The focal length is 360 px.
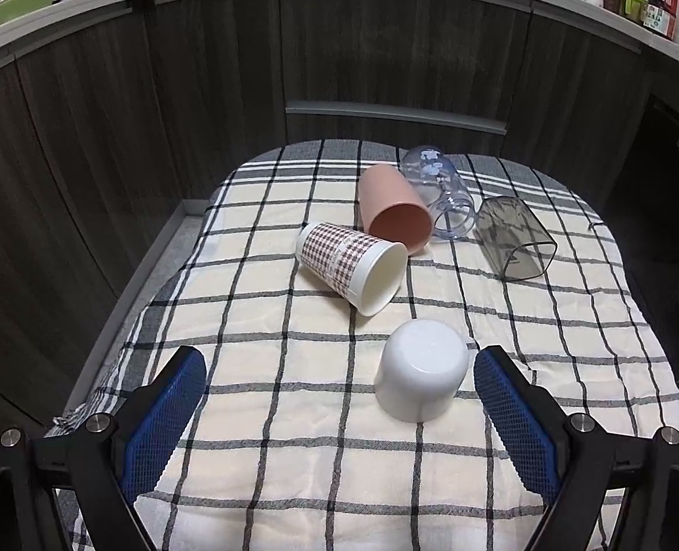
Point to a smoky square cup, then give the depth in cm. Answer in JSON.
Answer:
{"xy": [514, 236], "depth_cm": 34.8}

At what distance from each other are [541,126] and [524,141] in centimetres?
6.9

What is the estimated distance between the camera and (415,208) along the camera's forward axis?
0.38 m

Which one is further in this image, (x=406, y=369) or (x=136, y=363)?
(x=136, y=363)

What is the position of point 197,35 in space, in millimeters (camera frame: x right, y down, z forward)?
(-369, -612, 709)

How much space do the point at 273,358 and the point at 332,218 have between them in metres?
0.20

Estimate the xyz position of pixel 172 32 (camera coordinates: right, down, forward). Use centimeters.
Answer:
(-44.4, -63.3, 69.8)

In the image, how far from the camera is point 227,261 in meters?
0.39

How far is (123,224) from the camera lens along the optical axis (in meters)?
0.81

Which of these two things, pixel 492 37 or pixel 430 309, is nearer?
pixel 430 309

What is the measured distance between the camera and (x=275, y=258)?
394mm

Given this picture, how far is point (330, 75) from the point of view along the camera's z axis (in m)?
0.78

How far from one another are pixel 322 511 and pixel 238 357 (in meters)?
0.15

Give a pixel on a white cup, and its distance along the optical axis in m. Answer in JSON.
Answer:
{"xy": [422, 377], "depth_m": 0.231}

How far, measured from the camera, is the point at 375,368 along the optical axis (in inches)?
12.03

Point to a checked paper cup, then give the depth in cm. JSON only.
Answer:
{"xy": [353, 267], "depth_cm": 30.9}

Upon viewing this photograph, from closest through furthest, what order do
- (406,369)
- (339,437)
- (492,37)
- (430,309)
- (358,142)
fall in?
(406,369) < (339,437) < (430,309) < (358,142) < (492,37)

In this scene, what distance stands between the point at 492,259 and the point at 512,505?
10.67 inches

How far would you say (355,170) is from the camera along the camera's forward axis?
0.52 m

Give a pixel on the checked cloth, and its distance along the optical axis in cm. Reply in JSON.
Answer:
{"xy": [285, 437], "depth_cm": 25.8}

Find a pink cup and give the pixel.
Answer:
(393,209)

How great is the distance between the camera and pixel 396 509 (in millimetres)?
219

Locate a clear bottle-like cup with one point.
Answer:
[439, 195]
